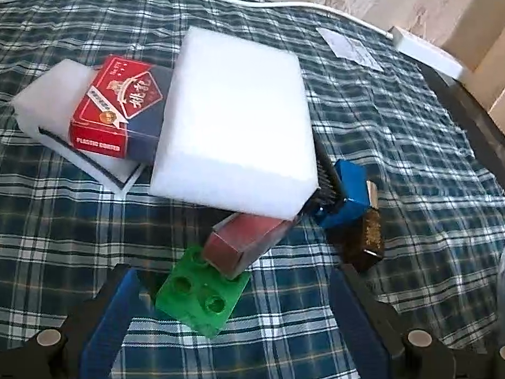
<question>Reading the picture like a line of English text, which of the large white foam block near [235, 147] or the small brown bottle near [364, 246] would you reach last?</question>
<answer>the small brown bottle</answer>
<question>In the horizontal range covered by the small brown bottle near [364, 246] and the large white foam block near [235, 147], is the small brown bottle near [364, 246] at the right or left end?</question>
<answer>right</answer>
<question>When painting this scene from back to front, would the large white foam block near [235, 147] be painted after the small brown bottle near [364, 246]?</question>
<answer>yes</answer>
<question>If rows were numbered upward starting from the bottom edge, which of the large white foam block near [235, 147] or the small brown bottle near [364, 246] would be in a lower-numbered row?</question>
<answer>the small brown bottle</answer>
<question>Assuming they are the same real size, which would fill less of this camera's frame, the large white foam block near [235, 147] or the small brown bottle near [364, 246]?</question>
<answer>the small brown bottle</answer>
